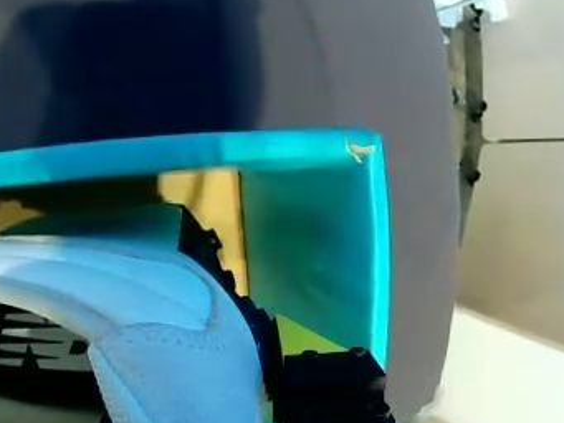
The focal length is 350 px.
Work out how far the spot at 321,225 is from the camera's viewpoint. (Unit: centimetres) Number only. 14.0
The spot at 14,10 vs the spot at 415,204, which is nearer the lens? spot at 14,10
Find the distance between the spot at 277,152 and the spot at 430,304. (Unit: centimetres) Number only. 31.5
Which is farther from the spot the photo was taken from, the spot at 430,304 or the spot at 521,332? spot at 521,332
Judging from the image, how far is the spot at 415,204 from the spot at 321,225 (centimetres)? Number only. 20.3
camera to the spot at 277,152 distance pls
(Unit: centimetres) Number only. 9.7
